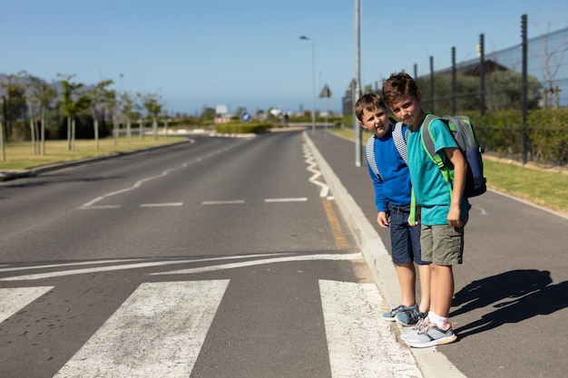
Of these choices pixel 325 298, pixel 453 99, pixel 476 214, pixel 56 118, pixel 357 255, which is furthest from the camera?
pixel 56 118

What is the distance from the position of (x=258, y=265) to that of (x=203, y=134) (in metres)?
67.5

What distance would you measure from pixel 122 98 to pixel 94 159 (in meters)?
21.2

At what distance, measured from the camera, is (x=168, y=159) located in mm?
27625

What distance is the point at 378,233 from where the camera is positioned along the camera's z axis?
8.11 m

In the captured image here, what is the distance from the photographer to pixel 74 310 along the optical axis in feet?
17.9

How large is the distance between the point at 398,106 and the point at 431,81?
21.1 m

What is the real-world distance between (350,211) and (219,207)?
2.84m

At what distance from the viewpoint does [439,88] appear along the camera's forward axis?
1056 inches

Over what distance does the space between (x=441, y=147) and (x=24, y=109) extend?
160ft

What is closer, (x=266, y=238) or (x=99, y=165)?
(x=266, y=238)

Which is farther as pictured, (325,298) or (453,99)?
(453,99)

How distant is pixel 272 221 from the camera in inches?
398

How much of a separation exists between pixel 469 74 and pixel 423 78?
6.79 meters

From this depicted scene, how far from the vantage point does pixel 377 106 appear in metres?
4.61

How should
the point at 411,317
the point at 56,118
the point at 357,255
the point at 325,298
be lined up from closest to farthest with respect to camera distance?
the point at 411,317 < the point at 325,298 < the point at 357,255 < the point at 56,118

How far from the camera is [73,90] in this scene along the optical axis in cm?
3275

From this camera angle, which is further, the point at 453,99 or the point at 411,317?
the point at 453,99

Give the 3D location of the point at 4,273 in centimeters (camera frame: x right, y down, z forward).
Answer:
(-282, 85, 695)

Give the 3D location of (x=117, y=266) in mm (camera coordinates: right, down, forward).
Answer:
(-1713, 803, 7094)

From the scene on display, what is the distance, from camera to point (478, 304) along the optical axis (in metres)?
5.10

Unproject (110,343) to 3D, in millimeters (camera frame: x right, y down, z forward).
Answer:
(-1153, 1024, 4578)

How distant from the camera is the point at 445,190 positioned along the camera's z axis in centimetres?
415
